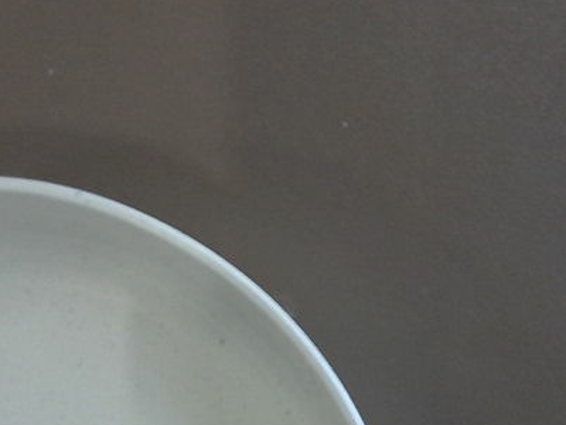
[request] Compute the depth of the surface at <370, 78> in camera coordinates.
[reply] 6.4 in
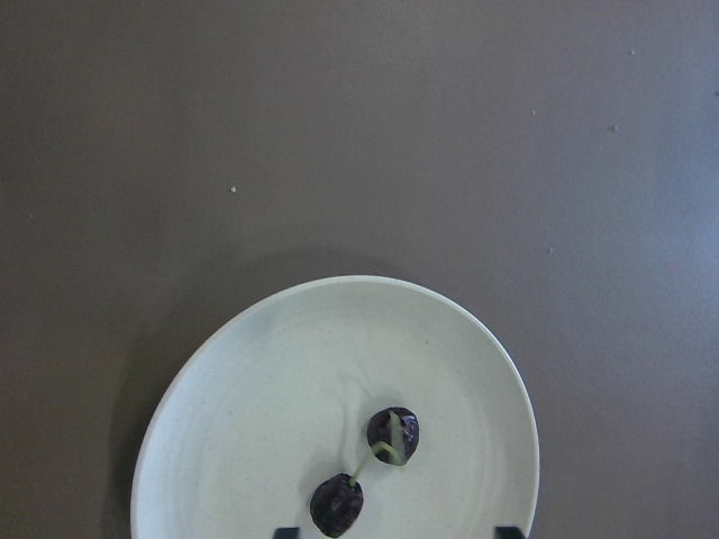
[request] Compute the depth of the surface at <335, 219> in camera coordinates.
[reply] 11.3 in
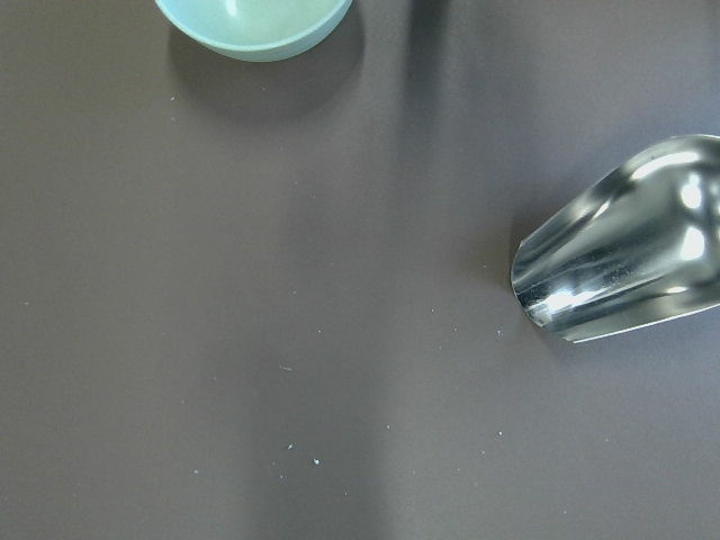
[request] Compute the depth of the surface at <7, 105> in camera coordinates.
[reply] 14.3 in
